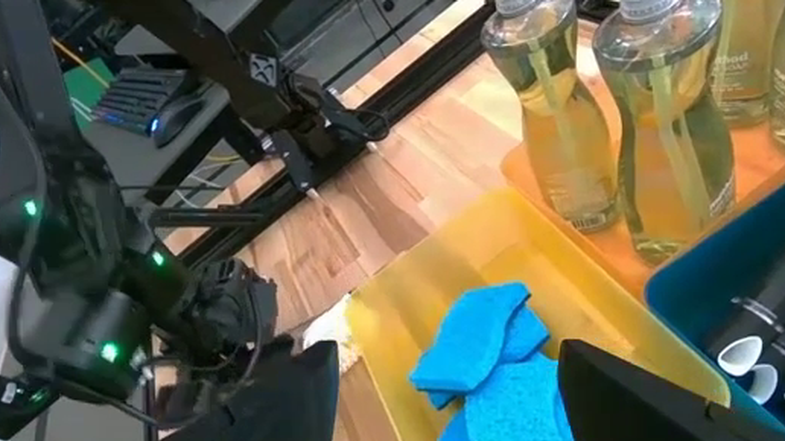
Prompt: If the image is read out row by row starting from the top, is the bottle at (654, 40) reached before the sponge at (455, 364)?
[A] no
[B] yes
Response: B

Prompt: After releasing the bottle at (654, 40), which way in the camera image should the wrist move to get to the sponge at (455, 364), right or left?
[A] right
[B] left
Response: B

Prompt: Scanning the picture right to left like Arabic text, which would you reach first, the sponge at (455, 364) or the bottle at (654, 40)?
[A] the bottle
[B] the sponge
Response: A

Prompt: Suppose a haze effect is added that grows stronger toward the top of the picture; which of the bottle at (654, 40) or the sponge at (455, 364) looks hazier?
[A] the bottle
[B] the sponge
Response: A

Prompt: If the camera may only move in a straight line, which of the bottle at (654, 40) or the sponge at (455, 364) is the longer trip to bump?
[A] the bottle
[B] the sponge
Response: B

